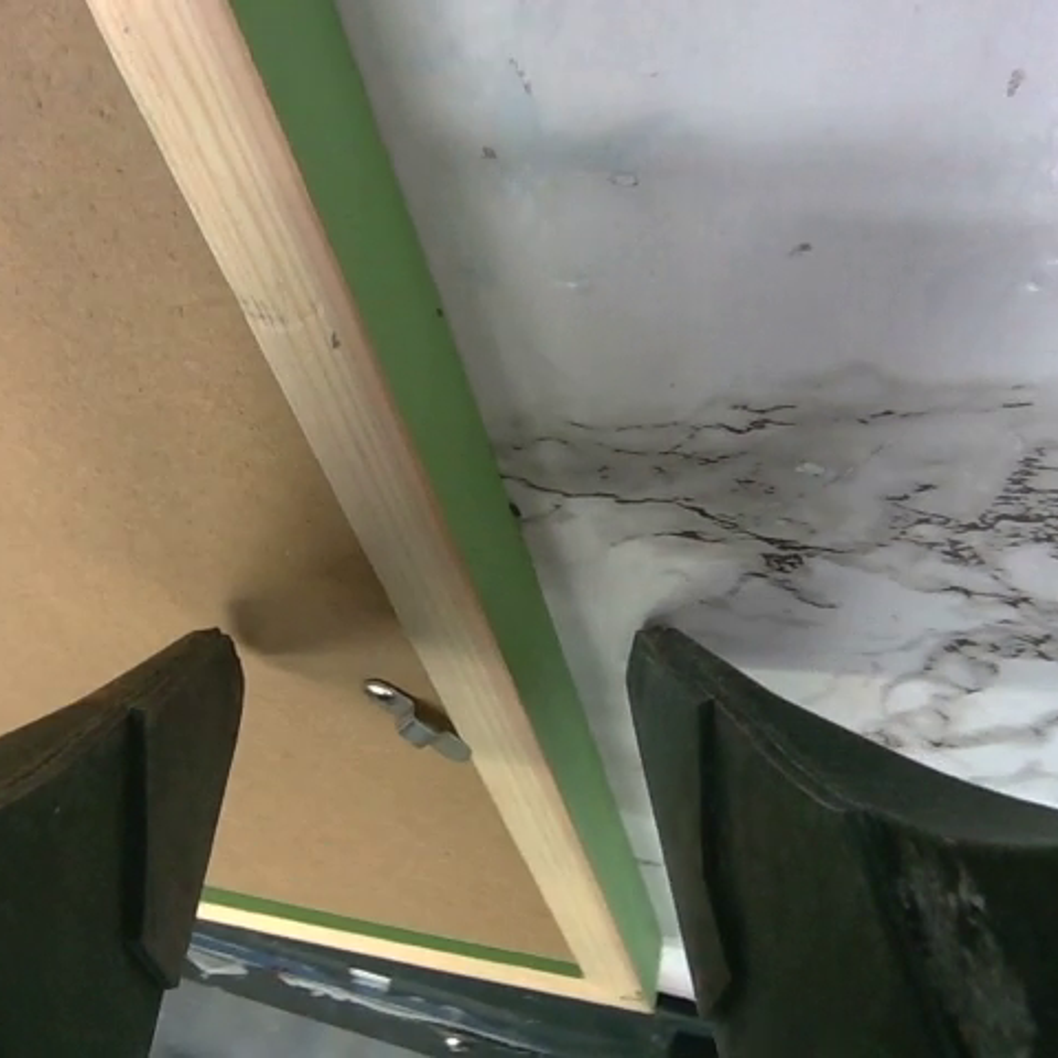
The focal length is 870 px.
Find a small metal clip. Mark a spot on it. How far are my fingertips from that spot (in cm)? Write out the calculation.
Where the fingertips would meet: pixel (435, 648), depth ≈ 14.9 cm
Small metal clip: pixel (393, 699), depth ≈ 15.8 cm
Ahead = object depth − fingertip depth = 15.8 − 14.9 = 0.9 cm
Right of the fingertips ≈ -0.8 cm
Down from the fingertips ≈ 1.1 cm
Total distance = √(ahead² + right² + down²) = √(0.9² + (-0.8)² + 1.1²) = 1.6 cm
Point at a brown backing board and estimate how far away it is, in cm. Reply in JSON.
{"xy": [36, 463], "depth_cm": 14.9}
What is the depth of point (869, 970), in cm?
6.4
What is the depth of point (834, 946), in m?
0.07
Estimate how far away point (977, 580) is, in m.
0.12
